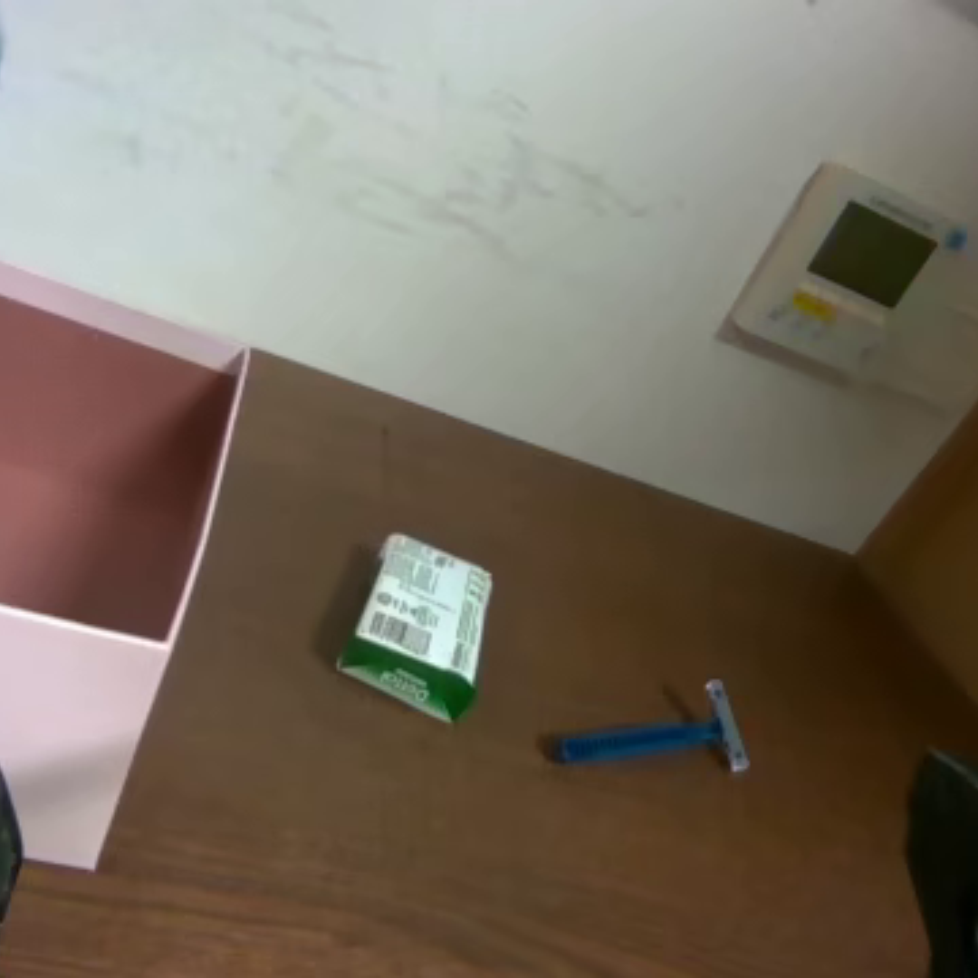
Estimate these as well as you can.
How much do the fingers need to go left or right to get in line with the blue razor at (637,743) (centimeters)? Seen from the wrist camera, the blue razor at (637,743) is offset from the fingertips by 9.0 centimeters to the right.
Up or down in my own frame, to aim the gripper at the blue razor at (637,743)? In the gripper frame, pointing straight at the blue razor at (637,743) requires the gripper to move down.
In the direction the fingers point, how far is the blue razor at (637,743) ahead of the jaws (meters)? The gripper's remaining advance to be level with the blue razor at (637,743) is 0.247 meters.
